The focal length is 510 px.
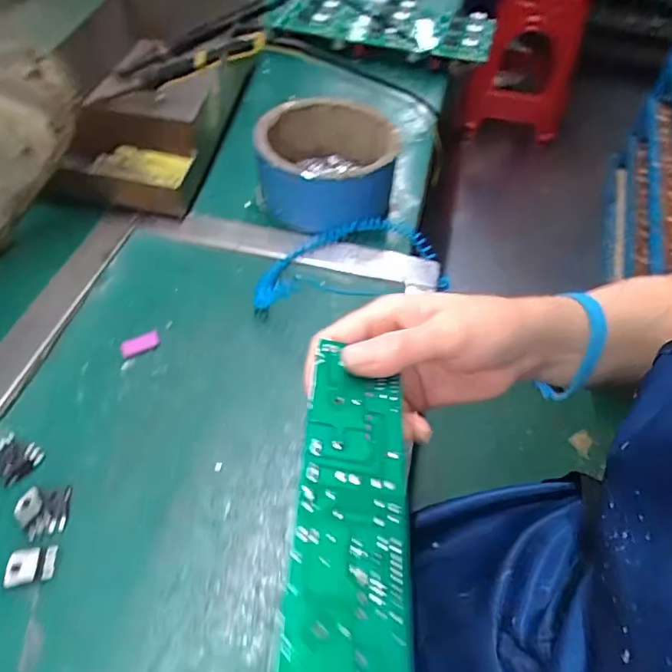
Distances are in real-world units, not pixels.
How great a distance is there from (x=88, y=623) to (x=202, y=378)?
0.508ft

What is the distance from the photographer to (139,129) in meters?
0.446

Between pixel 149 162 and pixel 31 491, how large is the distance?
28.9 centimetres

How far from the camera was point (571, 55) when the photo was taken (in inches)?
82.24

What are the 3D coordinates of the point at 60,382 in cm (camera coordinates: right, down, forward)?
(-18.8, 3.2, 34.7)

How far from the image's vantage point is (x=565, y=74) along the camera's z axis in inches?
83.82

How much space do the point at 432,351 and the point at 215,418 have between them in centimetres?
16.2

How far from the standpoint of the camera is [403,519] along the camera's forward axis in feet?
0.651

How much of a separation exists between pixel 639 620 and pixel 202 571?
0.211 metres

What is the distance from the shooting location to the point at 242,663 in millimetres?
255

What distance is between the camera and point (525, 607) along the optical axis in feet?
1.155

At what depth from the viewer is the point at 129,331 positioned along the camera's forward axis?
1.245ft

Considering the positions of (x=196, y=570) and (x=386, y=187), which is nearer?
(x=196, y=570)

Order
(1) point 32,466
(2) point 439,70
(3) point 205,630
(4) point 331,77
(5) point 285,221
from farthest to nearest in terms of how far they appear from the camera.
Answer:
(2) point 439,70 → (4) point 331,77 → (5) point 285,221 → (1) point 32,466 → (3) point 205,630

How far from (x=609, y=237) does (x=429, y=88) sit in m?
1.261

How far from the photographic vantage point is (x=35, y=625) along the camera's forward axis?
0.850 ft

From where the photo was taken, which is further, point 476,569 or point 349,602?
point 476,569

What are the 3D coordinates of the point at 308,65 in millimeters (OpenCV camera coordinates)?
(-29, -284, 532)

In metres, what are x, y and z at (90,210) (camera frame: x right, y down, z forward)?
(-0.214, -0.110, 0.444)

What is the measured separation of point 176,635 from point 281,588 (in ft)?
0.187

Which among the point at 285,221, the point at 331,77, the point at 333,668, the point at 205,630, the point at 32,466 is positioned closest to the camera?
the point at 333,668

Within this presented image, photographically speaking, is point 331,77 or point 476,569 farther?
point 331,77

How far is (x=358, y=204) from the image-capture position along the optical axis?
1.446 feet
